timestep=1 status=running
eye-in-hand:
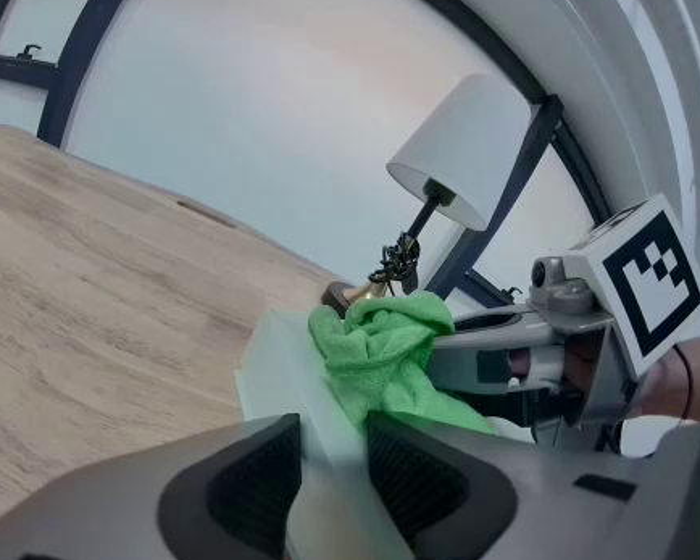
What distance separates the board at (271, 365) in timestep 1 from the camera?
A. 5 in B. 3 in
A. 5 in
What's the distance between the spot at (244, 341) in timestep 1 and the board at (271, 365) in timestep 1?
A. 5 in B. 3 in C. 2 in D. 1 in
B. 3 in
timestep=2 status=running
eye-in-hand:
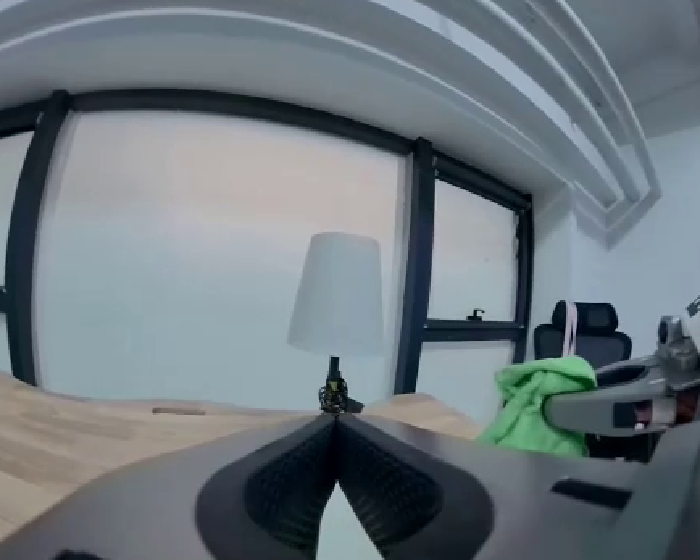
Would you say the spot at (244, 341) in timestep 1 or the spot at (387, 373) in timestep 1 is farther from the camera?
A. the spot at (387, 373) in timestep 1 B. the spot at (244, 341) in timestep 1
B. the spot at (244, 341) in timestep 1
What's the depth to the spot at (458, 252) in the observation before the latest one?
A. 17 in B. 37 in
B. 37 in
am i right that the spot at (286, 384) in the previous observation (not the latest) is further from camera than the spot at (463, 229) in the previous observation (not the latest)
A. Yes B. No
B. No
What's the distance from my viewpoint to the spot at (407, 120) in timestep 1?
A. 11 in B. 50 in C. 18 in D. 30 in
D. 30 in
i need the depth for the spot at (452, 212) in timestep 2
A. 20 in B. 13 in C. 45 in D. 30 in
C. 45 in
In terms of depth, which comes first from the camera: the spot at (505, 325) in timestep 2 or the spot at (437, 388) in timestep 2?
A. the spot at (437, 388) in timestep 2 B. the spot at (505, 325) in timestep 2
A. the spot at (437, 388) in timestep 2
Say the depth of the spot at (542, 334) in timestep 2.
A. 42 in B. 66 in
A. 42 in
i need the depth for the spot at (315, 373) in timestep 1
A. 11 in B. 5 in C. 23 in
B. 5 in
